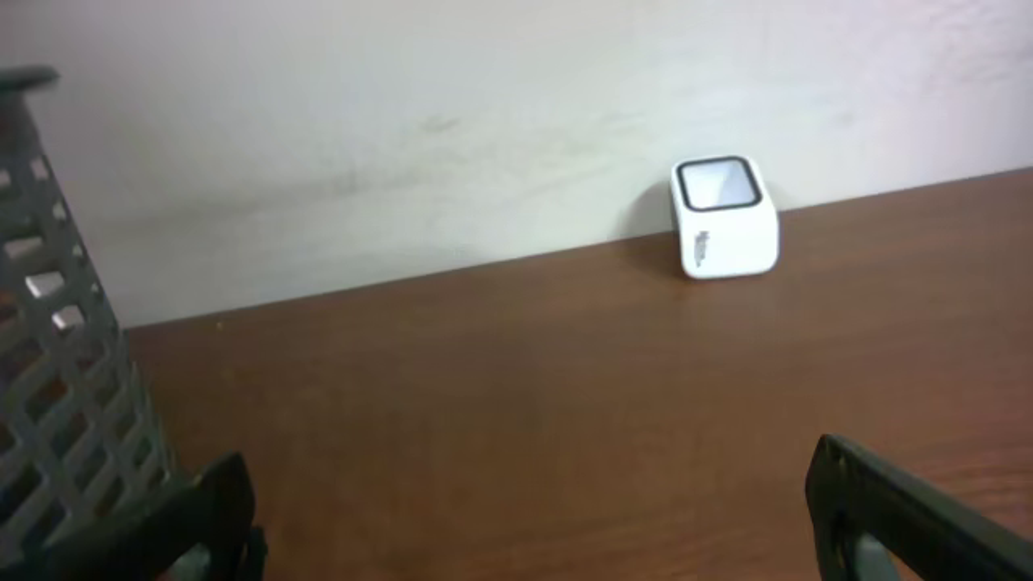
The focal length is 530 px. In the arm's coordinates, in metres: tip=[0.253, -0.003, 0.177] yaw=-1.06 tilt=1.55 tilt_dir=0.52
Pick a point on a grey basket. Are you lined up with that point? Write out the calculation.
Grey basket: at (84, 449)
Going straight down, the gripper lands: below the picture
Error right in the picture: about -0.231 m
Error up in the picture: about 0.123 m
Picture right, in the arm's axes = (cos(yaw), sin(yaw)) = (cos(-1.06), sin(-1.06)) = (0.489, -0.872)
Picture up, in the arm's axes = (-sin(yaw), cos(yaw)) = (0.872, 0.489)
Move = error right * picture right + error up * picture up = -0.231 * (0.489, -0.872) + 0.123 * (0.872, 0.489) = (-0.006, 0.262) m
New position = tip + move = (0.253, -0.003) + (-0.006, 0.262) = (0.247, 0.259) m
Distance to move = sqrt((-0.006)^2 + 0.262^2) = 0.262 m
Lined up (within 0.02 m)? 0.262 >= 0.02, so no
